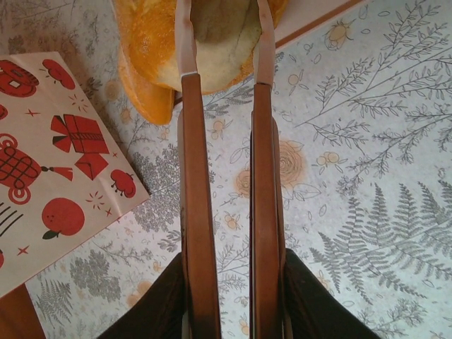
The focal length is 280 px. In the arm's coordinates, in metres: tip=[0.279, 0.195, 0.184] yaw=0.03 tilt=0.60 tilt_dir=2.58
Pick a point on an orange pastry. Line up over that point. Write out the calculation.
Orange pastry: pixel (145, 99)
Going straight down, the gripper lands at: (327, 180)
Error right in the picture ≈ -0.161 m
Error up in the picture ≈ 0.077 m
Picture right, in the arm's axes = (cos(yaw), sin(yaw)) = (cos(0.03), sin(0.03)) = (1.000, 0.030)
Picture up, in the arm's axes = (-sin(yaw), cos(yaw)) = (-0.030, 1.000)
Move = error right × picture right + error up × picture up = -0.161 × (1.000, 0.030) + 0.077 × (-0.030, 1.000) = (-0.163, 0.072) m
New position = tip + move = (0.279, 0.195) + (-0.163, 0.072) = (0.116, 0.267) m
Distance to move = √((-0.163)² + 0.072²) = 0.178 m
Already lined up (within 0.02 m)? 0.178 ≥ 0.02, so no
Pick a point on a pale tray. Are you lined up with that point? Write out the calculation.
Pale tray: pixel (314, 14)
Going straight down, the gripper lands at: (327, 180)
Error right in the picture ≈ -0.013 m
Error up in the picture ≈ 0.138 m
Picture right, in the arm's axes = (cos(yaw), sin(yaw)) = (cos(0.03), sin(0.03)) = (1.000, 0.030)
Picture up, in the arm's axes = (-sin(yaw), cos(yaw)) = (-0.030, 1.000)
Move = error right × picture right + error up × picture up = -0.013 × (1.000, 0.030) + 0.138 × (-0.030, 1.000) = (-0.017, 0.138) m
New position = tip + move = (0.279, 0.195) + (-0.017, 0.138) = (0.262, 0.333) m
Distance to move = √((-0.017)² + 0.138²) = 0.139 m
Lined up (within 0.02 m)? 0.139 ≥ 0.02, so no
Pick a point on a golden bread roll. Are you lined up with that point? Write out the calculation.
Golden bread roll: pixel (212, 42)
Going straight down, the gripper lands at: (327, 180)
Error right in the picture ≈ -0.038 m
Error up in the picture ≈ 0.092 m
Picture right, in the arm's axes = (cos(yaw), sin(yaw)) = (cos(0.03), sin(0.03)) = (1.000, 0.030)
Picture up, in the arm's axes = (-sin(yaw), cos(yaw)) = (-0.030, 1.000)
Move = error right × picture right + error up × picture up = -0.038 × (1.000, 0.030) + 0.092 × (-0.030, 1.000) = (-0.041, 0.091) m
New position = tip + move = (0.279, 0.195) + (-0.041, 0.091) = (0.238, 0.286) m
Distance to move = √((-0.041)² + 0.091²) = 0.100 m
Lined up (within 0.02 m)? 0.100 ≥ 0.02, so no
